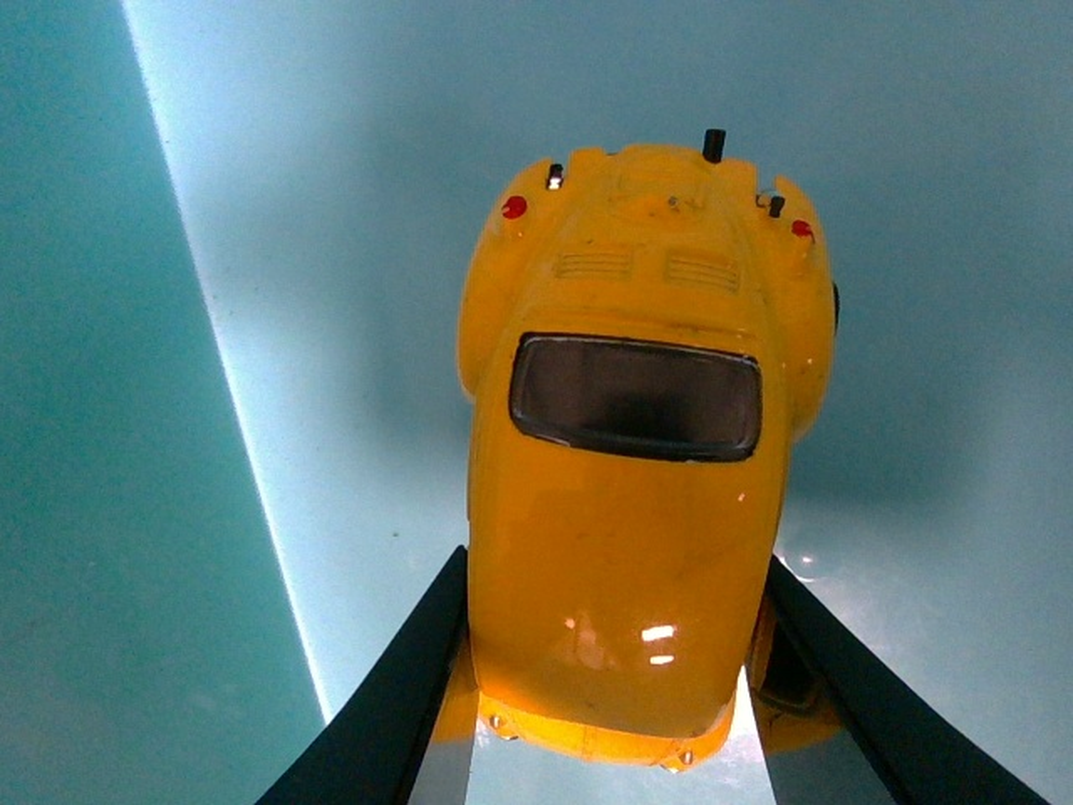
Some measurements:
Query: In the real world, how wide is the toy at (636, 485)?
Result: 0.036 m
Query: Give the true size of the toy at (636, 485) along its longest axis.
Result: 0.080 m
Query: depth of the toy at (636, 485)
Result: 0.072 m
